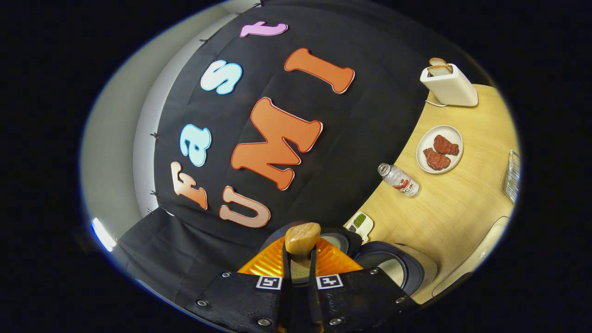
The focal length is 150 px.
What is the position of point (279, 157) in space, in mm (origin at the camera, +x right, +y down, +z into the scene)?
(-76, -62, 628)

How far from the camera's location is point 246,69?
18.91 inches

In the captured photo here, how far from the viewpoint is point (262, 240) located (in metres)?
0.877

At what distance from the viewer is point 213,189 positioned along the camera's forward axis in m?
0.727

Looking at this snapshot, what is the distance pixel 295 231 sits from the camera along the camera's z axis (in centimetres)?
11.0

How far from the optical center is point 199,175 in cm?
69.9

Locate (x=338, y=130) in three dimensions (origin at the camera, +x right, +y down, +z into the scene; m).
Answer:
(0.171, -0.185, 0.575)

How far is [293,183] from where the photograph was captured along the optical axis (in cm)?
67.8

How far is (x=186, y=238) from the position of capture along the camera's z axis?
703 millimetres

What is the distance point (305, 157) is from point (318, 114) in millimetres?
208

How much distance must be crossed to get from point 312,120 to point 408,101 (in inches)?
19.47

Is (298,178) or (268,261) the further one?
(298,178)

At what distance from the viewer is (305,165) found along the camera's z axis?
64.1cm

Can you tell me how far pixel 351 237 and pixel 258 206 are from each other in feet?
1.895

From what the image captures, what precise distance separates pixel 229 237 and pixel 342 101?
3.689ft

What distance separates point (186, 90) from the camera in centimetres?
51.6

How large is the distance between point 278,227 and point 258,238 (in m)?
0.207

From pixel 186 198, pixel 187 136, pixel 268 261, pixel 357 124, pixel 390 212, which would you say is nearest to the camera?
pixel 268 261

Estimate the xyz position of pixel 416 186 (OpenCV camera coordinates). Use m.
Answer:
(0.389, 0.060, 0.365)

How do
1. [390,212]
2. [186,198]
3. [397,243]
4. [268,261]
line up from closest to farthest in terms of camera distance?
[268,261], [397,243], [390,212], [186,198]

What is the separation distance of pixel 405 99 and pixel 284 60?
58.5cm

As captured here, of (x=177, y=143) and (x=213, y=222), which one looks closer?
(x=177, y=143)

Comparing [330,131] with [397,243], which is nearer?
[397,243]
